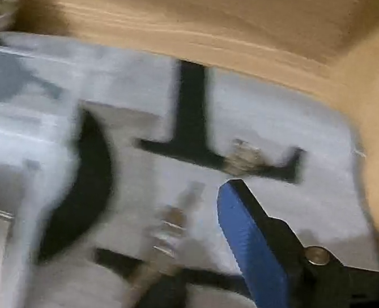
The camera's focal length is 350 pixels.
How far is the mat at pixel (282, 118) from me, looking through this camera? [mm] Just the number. 376
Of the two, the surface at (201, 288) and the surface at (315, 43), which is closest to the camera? surface at (201, 288)
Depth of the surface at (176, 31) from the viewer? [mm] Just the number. 415
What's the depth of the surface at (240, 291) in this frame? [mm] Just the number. 238
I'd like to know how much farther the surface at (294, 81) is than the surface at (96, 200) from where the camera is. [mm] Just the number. 211
